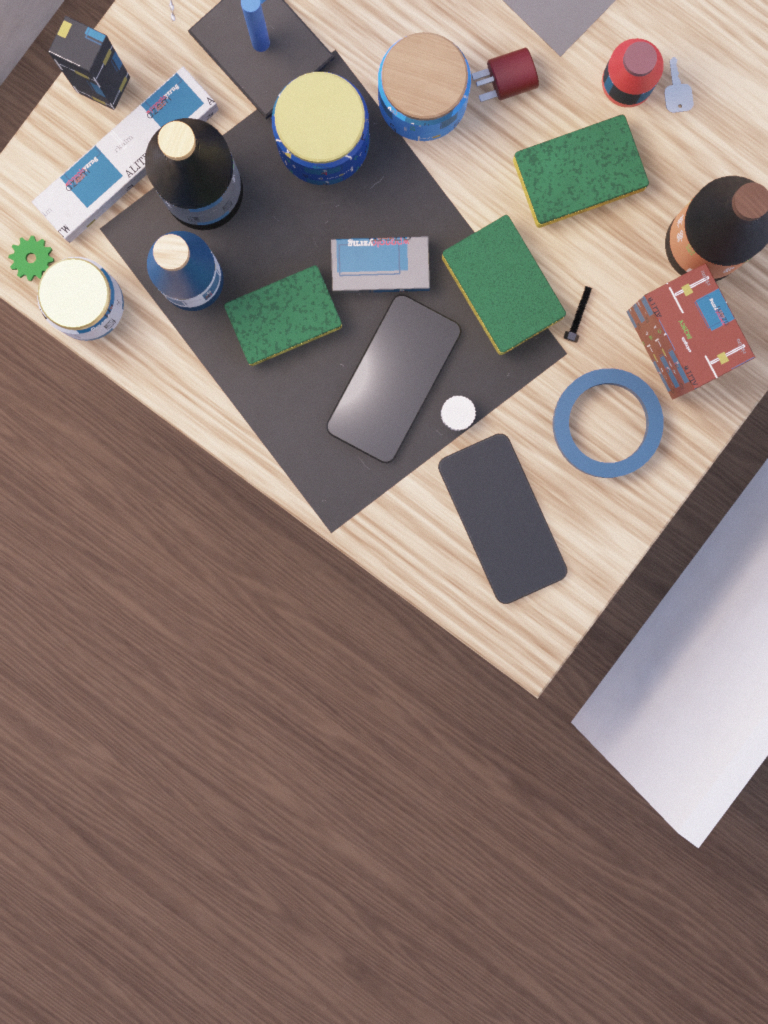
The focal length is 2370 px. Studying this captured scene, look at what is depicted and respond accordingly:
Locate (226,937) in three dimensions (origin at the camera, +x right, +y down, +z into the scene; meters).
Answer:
(-0.191, 0.517, 2.884)

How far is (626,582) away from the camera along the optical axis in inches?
113.67

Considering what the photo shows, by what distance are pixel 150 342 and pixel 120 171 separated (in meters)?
0.165

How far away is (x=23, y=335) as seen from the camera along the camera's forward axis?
2.890m

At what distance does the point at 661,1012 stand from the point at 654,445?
0.921 meters

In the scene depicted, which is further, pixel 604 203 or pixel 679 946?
pixel 679 946

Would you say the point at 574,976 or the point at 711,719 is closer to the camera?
the point at 711,719

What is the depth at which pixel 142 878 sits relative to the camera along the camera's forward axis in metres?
2.885

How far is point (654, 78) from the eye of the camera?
7.204 feet

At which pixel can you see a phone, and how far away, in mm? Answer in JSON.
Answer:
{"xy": [393, 378], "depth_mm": 2273}

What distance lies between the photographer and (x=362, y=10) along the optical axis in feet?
7.494

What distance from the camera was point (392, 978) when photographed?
288.4 centimetres

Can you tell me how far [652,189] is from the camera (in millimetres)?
2283

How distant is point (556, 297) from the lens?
2.244 metres

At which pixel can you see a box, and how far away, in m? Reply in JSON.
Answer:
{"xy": [689, 332], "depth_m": 2.117}

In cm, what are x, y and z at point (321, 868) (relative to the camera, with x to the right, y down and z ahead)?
(-7.6, 43.3, 288.5)

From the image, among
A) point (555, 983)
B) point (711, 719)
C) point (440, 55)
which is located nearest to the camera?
point (711, 719)

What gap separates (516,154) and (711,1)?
0.246 m

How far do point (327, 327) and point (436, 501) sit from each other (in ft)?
0.647
